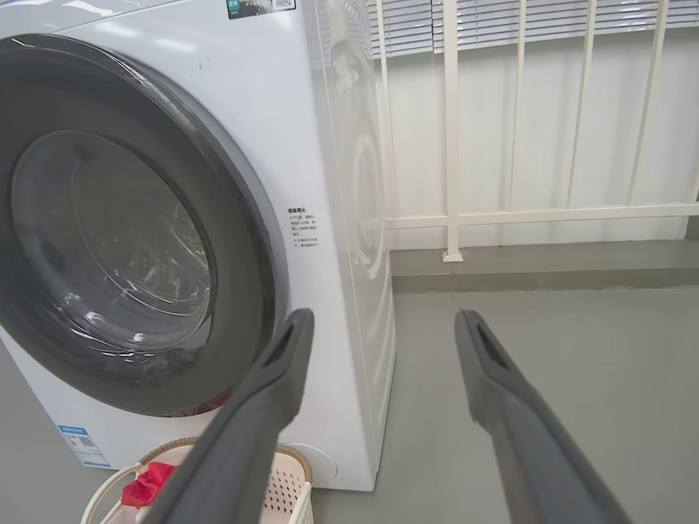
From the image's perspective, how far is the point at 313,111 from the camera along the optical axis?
1.205ft

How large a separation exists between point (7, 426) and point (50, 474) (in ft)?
0.949

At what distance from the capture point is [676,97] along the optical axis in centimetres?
104.5

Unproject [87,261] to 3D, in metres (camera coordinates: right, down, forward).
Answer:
(-0.401, 0.000, 0.568)

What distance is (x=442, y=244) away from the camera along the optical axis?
4.652ft

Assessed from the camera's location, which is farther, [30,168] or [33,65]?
[30,168]

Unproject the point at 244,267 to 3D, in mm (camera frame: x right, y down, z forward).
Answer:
(-116, 7, 405)

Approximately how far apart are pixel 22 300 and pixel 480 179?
1.257m

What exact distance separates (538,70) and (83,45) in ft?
3.944

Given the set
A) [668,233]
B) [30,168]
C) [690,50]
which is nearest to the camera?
[30,168]

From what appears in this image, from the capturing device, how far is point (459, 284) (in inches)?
48.74

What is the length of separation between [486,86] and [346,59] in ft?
2.941

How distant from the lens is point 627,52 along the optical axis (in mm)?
1041

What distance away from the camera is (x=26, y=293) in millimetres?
530

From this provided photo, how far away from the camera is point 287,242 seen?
0.421 m

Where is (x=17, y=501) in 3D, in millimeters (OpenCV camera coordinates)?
(-649, 466, 666)

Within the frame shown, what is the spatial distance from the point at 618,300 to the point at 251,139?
1182 mm

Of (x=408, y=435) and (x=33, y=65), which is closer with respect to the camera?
(x=33, y=65)

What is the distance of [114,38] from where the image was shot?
0.380 m

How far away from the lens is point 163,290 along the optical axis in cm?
54.3

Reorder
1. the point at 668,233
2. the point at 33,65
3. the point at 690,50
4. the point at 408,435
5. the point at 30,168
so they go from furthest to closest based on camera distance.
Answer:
1. the point at 668,233
2. the point at 690,50
3. the point at 408,435
4. the point at 30,168
5. the point at 33,65

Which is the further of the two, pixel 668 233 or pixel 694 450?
pixel 668 233

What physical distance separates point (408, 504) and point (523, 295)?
84.2 centimetres
